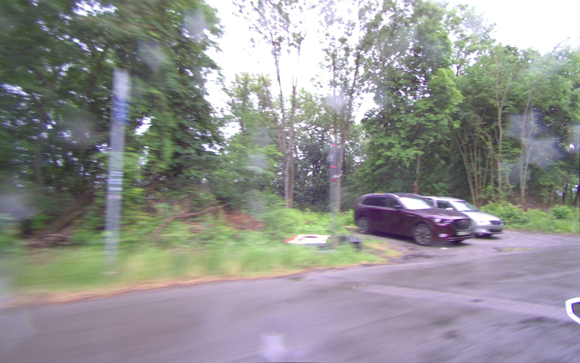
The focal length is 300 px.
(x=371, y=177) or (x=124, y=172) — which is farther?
(x=371, y=177)

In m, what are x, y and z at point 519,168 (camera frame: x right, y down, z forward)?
(18.20, -1.16, 23.81)

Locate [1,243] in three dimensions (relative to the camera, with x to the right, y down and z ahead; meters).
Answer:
(-5.88, 1.16, 6.00)

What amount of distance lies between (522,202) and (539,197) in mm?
4386

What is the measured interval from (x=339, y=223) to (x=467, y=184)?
664 inches

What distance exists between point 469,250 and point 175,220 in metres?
8.93

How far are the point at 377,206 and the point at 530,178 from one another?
2465 centimetres

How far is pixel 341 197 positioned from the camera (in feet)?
101

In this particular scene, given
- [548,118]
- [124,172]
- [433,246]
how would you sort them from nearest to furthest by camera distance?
[124,172], [433,246], [548,118]

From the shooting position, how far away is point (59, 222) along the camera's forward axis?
36.2 ft

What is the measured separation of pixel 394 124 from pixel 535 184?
1390 cm

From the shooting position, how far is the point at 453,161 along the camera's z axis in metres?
29.3

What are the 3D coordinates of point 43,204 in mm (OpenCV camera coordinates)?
(-8398, 657, 10028)

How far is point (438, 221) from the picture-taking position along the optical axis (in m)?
9.73

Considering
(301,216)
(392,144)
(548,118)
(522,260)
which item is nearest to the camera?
(522,260)

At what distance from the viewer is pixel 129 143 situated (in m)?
10.1

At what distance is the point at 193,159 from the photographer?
1715 cm

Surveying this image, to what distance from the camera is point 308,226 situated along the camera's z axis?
46.4 feet

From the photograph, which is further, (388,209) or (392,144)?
(392,144)

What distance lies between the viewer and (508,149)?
2428cm

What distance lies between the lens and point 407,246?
32.7ft

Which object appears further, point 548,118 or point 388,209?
point 548,118

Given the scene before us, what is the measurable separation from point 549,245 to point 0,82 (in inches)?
746
